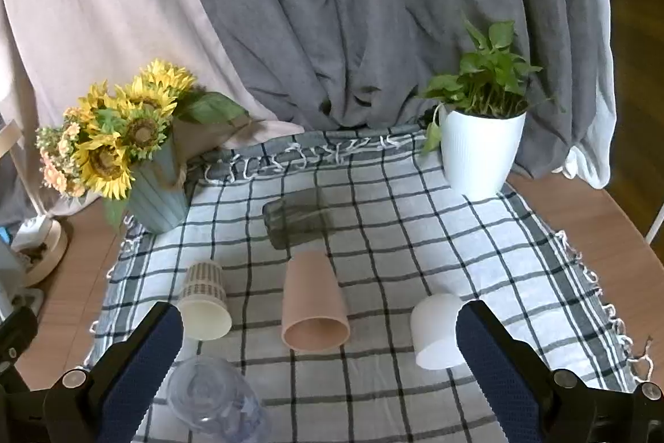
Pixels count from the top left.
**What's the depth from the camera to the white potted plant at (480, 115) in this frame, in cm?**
44.2 centimeters

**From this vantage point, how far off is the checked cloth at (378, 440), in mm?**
291 millimeters

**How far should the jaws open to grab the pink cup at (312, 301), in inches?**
2.6 inches

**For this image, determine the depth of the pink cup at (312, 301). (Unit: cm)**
36.2 centimeters

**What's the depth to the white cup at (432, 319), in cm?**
33.0 centimeters

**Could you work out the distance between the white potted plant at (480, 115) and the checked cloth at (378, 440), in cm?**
42.3 centimeters

